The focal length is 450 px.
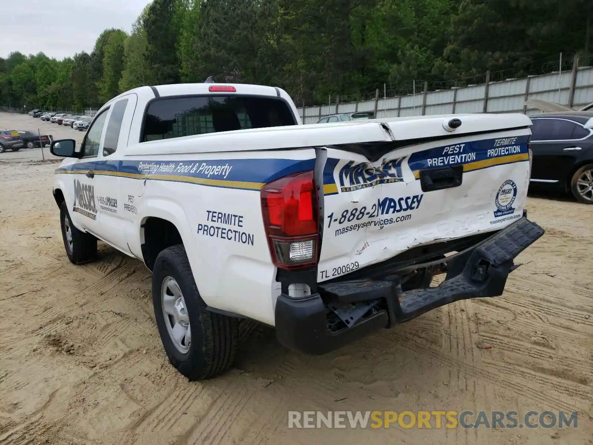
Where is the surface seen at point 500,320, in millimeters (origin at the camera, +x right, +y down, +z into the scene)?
(1751, 836, 3877)

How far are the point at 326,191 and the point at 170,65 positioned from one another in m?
57.9

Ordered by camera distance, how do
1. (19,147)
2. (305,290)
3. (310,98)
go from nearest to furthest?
1. (305,290)
2. (19,147)
3. (310,98)

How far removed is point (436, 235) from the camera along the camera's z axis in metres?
2.82

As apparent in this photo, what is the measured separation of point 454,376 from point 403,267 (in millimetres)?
975

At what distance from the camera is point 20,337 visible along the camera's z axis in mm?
3938

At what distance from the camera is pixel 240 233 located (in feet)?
7.86

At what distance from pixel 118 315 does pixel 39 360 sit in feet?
2.87

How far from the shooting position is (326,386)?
305 cm

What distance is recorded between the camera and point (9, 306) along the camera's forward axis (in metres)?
4.60

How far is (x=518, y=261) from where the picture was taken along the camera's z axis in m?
5.19

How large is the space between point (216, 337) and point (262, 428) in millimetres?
609

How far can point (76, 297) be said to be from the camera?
4816mm

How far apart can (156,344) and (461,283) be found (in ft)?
7.98

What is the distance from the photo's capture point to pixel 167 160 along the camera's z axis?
3125 millimetres

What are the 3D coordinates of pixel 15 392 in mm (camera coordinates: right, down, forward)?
(-1946, 1175, 3137)

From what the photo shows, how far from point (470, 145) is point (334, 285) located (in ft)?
4.31

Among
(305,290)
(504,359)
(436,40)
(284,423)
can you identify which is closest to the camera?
(305,290)

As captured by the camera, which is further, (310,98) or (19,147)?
(310,98)

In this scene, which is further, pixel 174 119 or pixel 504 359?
pixel 174 119

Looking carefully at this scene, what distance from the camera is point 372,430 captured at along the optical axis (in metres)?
2.64

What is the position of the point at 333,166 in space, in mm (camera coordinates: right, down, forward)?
(185, -280, 2271)

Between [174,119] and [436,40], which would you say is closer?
[174,119]
